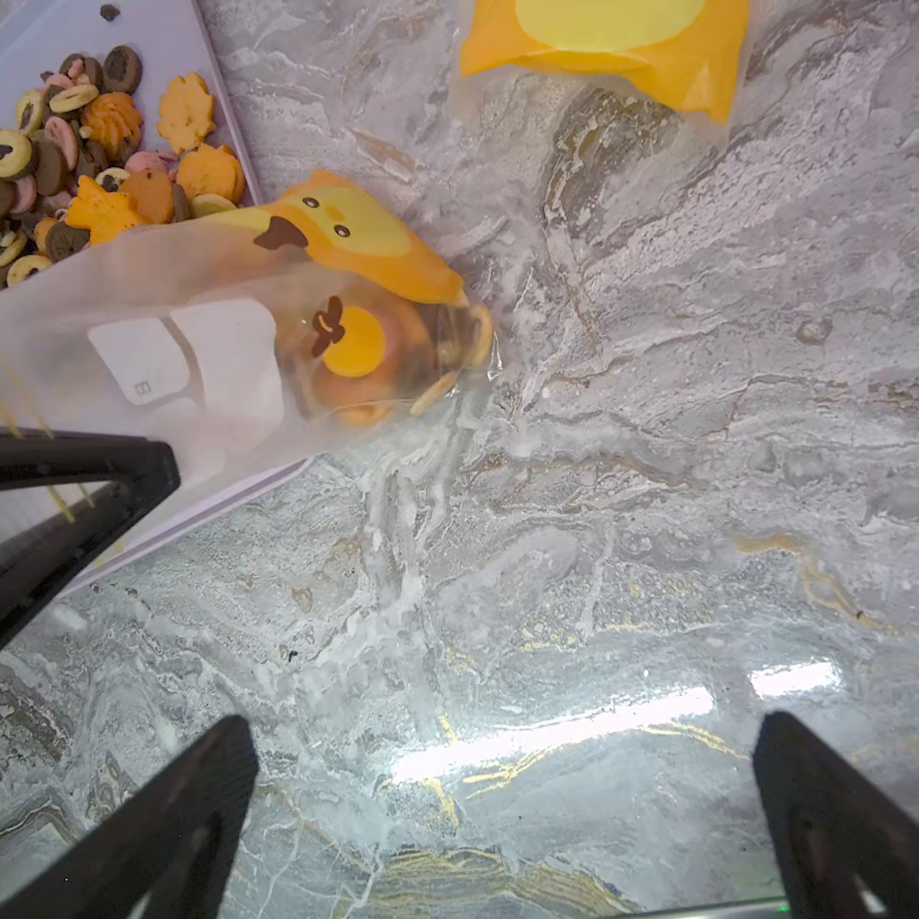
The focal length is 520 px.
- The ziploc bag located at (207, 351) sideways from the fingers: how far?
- The off-center distance of the ziploc bag located at (207, 351) from the gripper centerline is 9.5 cm left.
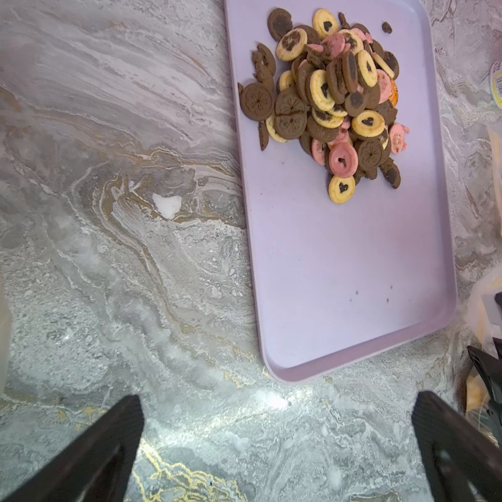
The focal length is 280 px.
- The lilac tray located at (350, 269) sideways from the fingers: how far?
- The off-center distance of the lilac tray located at (350, 269) from the gripper centerline is 7.5 cm right.
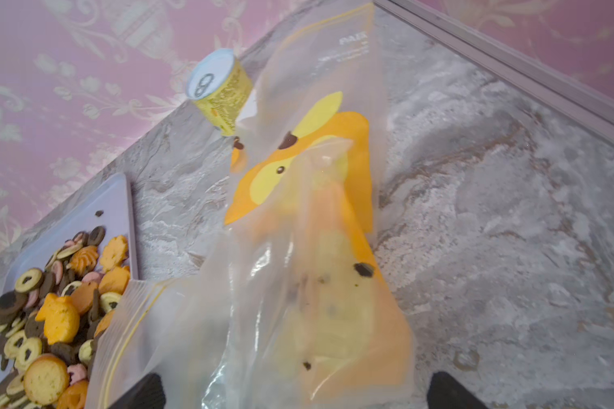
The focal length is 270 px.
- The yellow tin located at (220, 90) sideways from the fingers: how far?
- The off-center distance of the yellow tin located at (220, 90) from the gripper centerline is 8.5 cm left.
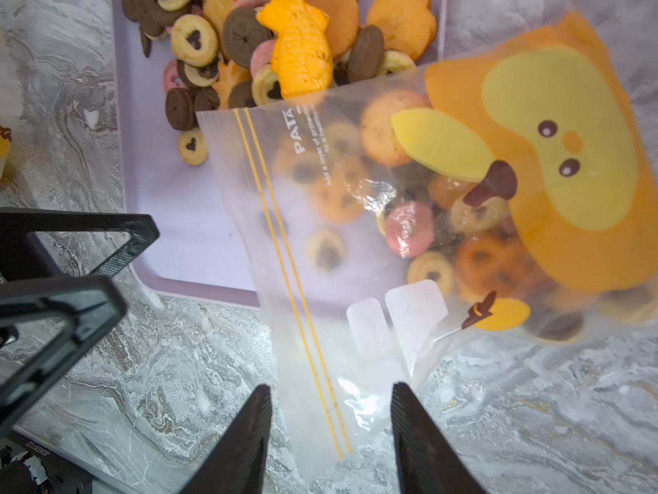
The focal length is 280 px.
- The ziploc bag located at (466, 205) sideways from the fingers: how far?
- The off-center distance of the ziploc bag located at (466, 205) from the gripper centerline is 6.8 cm right.
